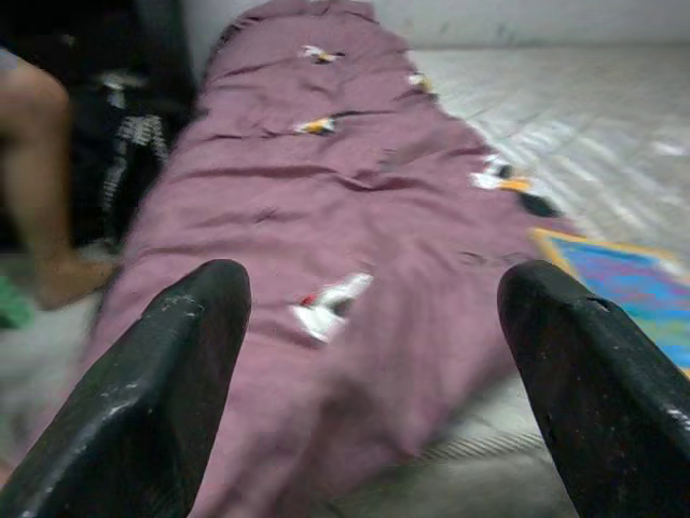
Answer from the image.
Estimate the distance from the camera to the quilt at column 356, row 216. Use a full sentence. Along the camera's viewing axis, the quilt at column 356, row 216 is 0.467 meters out.
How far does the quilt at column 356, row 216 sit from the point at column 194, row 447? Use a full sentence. The 3D distance between the point at column 194, row 447 and the quilt at column 356, row 216 comes to 0.406 meters.
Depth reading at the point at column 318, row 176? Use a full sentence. The point at column 318, row 176 has a depth from the camera of 0.544 meters.
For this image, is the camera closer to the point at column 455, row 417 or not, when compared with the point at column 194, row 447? no
